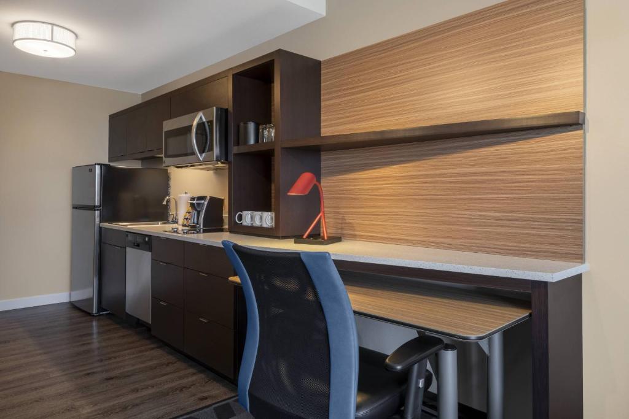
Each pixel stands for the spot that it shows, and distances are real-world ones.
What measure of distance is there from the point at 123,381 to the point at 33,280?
8.01ft

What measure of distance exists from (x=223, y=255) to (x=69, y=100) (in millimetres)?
3196

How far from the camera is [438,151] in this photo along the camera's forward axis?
2.20m

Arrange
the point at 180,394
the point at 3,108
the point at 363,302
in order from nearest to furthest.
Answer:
the point at 363,302 → the point at 180,394 → the point at 3,108

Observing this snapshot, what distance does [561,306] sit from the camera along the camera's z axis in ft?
4.98

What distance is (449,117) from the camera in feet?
7.08

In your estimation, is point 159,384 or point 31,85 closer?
point 159,384

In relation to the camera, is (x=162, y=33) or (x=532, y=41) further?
(x=162, y=33)

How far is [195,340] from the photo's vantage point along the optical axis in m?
2.79

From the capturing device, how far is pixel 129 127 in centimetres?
430

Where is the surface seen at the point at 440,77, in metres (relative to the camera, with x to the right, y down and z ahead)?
(0.64, -0.68, 2.19)

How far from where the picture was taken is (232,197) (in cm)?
295

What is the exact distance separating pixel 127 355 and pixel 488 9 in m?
3.07

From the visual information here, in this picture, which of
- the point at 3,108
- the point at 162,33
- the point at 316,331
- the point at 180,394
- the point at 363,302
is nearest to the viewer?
the point at 316,331

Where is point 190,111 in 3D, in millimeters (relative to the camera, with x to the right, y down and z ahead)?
(-991, -778, 3406)

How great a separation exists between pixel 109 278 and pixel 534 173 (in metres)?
3.58

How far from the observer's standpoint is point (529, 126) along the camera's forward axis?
5.64ft

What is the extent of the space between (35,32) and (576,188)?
345 cm

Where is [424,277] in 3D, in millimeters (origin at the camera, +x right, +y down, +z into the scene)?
(444, 275, 1724)

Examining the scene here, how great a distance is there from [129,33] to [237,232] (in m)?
1.68

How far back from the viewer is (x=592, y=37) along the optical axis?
5.58 ft

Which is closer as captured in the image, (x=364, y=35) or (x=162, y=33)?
(x=364, y=35)

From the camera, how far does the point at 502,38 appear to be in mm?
1963
